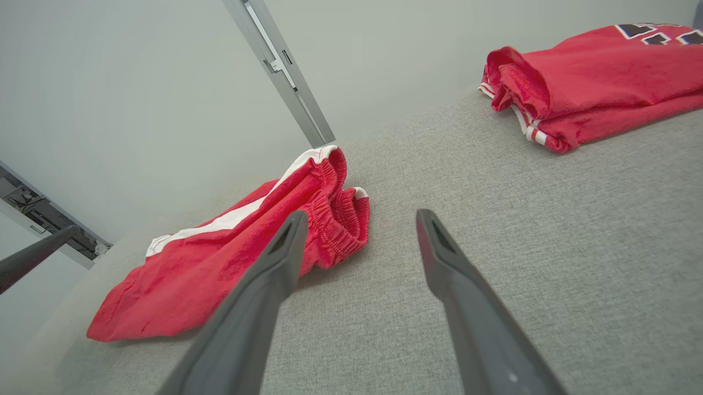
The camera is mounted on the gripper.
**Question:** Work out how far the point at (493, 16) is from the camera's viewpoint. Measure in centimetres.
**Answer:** about 59.6 cm

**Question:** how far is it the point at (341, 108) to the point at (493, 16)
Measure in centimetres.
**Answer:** about 40.8 cm

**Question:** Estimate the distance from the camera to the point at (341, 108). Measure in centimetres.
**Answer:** about 73.5 cm

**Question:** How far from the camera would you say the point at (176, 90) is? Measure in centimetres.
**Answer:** about 71.0 cm

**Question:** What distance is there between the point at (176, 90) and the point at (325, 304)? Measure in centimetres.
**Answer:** about 76.4 cm

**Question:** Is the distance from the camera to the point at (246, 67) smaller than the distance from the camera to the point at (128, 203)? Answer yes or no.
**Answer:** yes

